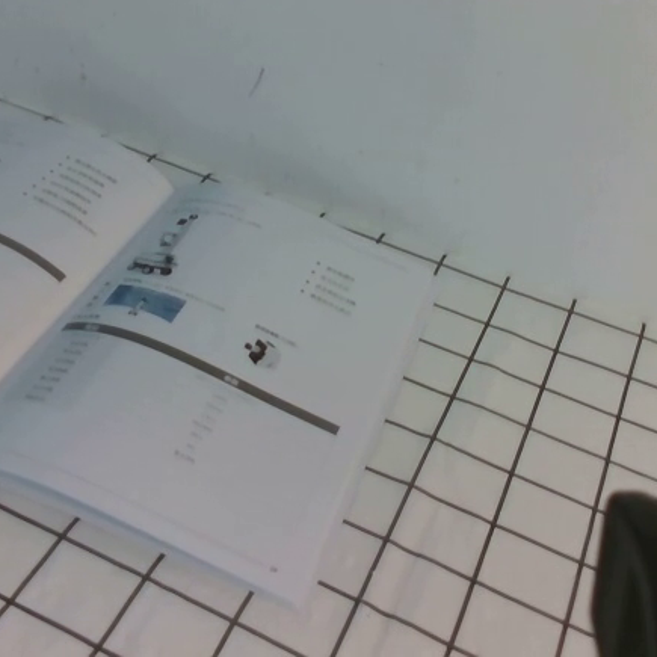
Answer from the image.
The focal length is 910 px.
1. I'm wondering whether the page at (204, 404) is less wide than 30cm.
yep
